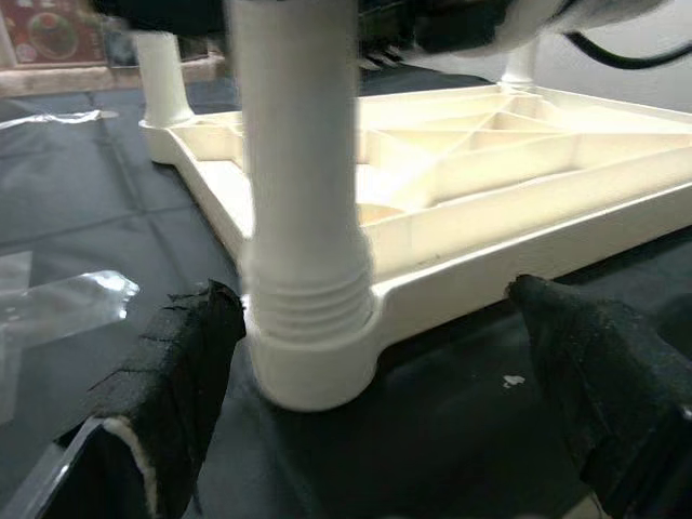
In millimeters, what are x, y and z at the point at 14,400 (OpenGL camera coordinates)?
(-138, -61, -180)

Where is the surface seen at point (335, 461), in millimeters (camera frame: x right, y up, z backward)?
(-4, -75, -156)

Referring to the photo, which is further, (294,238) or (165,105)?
(165,105)

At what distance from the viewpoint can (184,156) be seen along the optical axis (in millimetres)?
357

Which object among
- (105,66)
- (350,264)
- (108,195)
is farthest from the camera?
(105,66)

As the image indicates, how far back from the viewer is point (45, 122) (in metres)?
0.553

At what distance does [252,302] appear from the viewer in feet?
0.512

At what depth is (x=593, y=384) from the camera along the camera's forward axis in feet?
0.238

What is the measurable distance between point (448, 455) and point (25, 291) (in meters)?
0.242

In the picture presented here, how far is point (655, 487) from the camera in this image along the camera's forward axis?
0.198ft

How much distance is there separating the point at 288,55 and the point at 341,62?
0.014 m

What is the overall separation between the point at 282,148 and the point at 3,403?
0.164 metres

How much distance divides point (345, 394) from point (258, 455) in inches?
1.53

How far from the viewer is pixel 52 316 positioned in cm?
22.7

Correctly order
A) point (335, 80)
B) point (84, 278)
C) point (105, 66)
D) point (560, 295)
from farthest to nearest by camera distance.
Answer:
point (105, 66)
point (84, 278)
point (335, 80)
point (560, 295)

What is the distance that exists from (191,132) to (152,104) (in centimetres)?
4.9

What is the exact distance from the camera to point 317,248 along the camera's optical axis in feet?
0.449

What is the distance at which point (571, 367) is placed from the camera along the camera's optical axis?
0.079 m

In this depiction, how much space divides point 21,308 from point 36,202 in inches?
6.06

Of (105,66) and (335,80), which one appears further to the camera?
(105,66)

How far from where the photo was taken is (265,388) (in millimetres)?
174

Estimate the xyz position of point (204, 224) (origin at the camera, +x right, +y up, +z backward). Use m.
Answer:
(-0.103, 0.022, -0.317)

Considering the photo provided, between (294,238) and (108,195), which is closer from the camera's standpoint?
(294,238)
